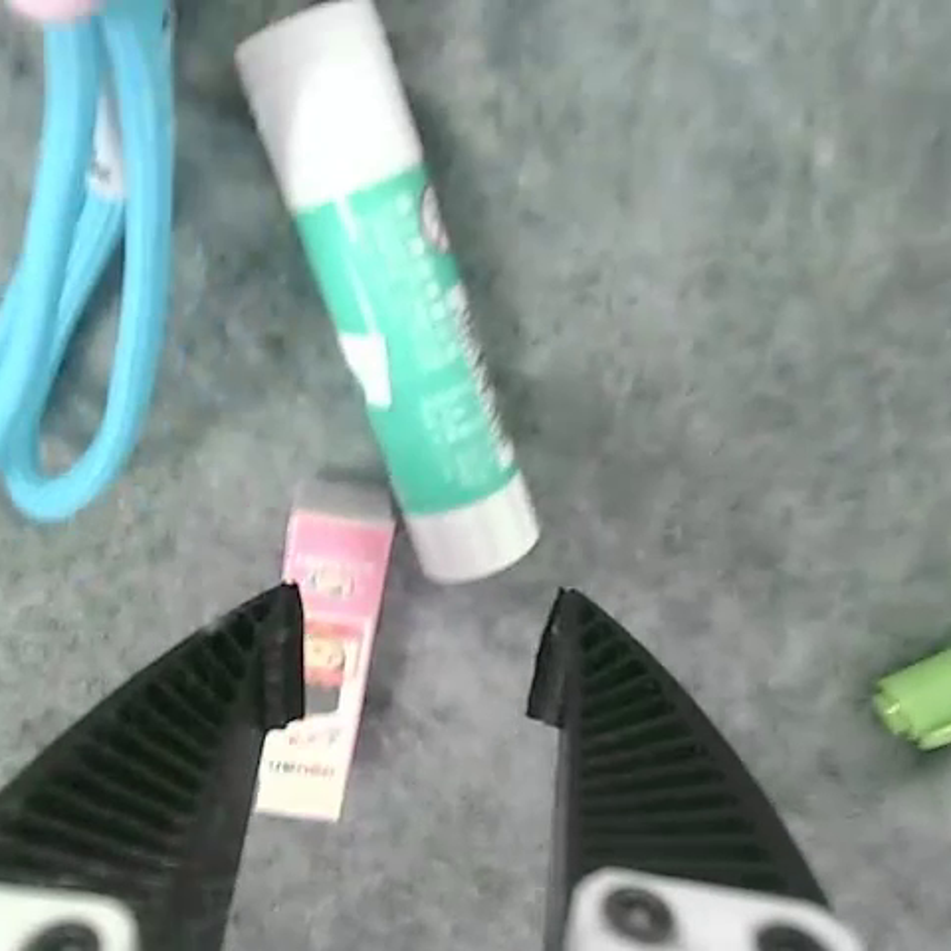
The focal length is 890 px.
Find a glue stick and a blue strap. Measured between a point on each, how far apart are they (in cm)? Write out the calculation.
Glue stick: at (391, 298), depth: about 13.0 cm
Blue strap: at (60, 298), depth: about 12.6 cm
Difference in the image plane: about 4.7 cm
Depth difference = 13.0 - 12.6 = 0.4 cm
Straight-line distance = sqrt(difference in the image plane^2 + depth difference^2) = sqrt(4.7^2 + 0.4^2) = 4.7 cm
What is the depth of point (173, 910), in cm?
8.0
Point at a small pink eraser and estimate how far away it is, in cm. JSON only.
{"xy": [323, 676], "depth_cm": 15.4}
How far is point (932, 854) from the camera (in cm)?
18.6
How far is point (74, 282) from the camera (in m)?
0.140
